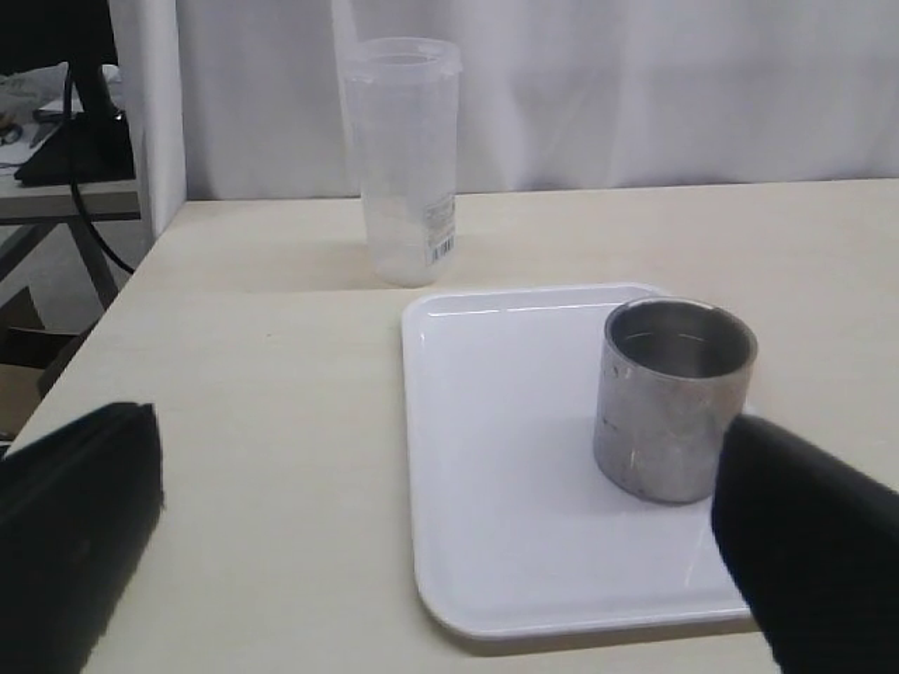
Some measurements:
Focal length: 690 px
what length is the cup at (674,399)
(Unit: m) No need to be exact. 0.10 metres
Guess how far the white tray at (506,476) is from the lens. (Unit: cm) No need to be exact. 36 centimetres
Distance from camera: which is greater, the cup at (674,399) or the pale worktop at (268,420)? The pale worktop
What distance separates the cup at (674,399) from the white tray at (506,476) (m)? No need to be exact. 0.10 metres
